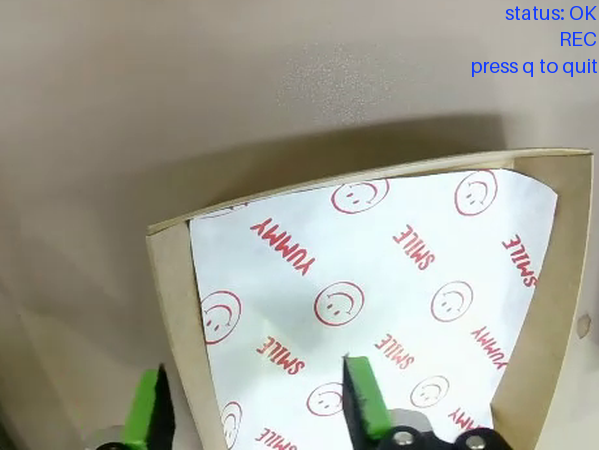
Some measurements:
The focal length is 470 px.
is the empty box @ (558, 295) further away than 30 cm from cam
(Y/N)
N.
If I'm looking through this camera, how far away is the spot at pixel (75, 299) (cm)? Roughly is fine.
14 cm.
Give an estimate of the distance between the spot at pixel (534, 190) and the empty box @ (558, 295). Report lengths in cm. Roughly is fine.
4 cm.
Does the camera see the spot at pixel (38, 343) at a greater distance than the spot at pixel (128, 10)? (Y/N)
Y.
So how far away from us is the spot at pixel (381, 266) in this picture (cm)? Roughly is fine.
16 cm.
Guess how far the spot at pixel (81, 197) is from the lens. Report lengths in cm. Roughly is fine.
13 cm.
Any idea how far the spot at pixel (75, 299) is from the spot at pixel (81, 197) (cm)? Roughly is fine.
4 cm.
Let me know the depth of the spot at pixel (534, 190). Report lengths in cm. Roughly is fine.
15 cm.
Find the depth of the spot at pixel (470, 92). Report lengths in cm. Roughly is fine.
14 cm.
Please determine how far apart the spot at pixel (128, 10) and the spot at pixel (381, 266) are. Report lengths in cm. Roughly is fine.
11 cm.
